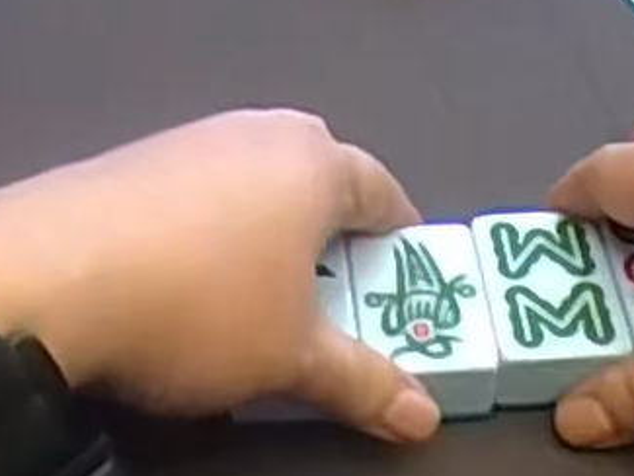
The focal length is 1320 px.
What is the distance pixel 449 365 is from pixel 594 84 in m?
0.16

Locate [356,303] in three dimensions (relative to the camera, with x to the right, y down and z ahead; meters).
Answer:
(0.011, 0.018, 0.377)

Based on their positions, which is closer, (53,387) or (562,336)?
(53,387)

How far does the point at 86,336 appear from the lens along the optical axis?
27.2cm

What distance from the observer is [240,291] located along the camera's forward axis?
0.965 ft

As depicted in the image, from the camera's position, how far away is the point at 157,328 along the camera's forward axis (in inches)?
11.12

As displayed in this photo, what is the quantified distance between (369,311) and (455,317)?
24 mm

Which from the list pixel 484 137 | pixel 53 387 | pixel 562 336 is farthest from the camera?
pixel 484 137

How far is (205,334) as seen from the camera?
290mm

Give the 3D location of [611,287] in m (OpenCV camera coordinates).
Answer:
(0.083, 0.014, 0.381)

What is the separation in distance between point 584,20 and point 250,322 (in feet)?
0.82

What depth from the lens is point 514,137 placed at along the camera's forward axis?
1.529 feet

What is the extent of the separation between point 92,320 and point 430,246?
0.14 metres

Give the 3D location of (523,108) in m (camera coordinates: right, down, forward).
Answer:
(0.074, -0.047, 0.475)

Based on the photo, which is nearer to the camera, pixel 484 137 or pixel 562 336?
pixel 562 336

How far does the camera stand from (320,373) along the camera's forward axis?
0.33 m

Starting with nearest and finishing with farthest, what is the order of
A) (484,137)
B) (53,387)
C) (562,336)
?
(53,387) < (562,336) < (484,137)

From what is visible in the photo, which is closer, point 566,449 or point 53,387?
point 53,387

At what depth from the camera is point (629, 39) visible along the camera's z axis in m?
0.48

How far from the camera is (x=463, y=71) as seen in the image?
1.595ft

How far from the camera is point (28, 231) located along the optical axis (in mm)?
273

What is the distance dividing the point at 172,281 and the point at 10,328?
3.9cm

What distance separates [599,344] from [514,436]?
0.04 meters
